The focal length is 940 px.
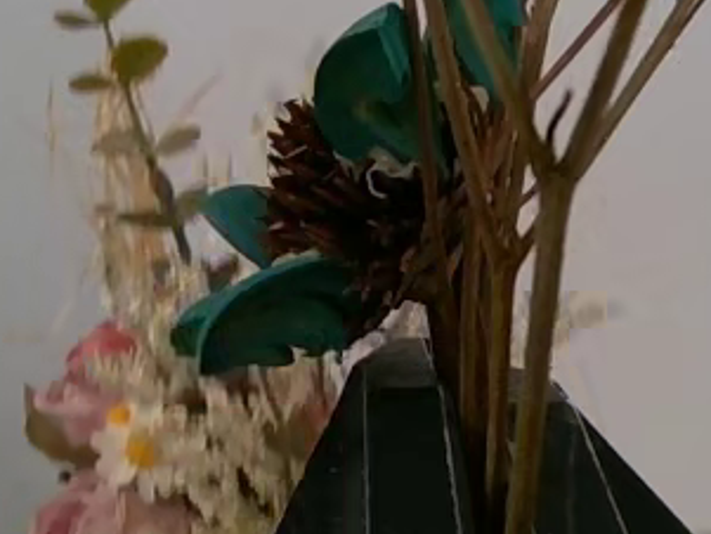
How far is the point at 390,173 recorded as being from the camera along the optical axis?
93mm

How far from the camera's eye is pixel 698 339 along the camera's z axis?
2.135 ft

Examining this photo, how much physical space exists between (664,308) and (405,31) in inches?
24.07

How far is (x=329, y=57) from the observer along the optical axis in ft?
0.307

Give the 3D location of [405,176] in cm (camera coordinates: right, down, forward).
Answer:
(0.5, -0.9, 9.2)

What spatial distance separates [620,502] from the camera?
71mm

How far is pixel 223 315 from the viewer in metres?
0.096

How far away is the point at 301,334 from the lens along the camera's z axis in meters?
0.097

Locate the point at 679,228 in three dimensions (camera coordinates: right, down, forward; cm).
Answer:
(22.3, -2.7, 64.1)

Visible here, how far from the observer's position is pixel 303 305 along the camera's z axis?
3.78 inches

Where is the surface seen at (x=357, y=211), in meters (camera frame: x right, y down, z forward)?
(0.000, -0.006, 0.095)

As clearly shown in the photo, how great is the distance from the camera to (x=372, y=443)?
0.074 m

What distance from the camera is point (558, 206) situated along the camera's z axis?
74 millimetres
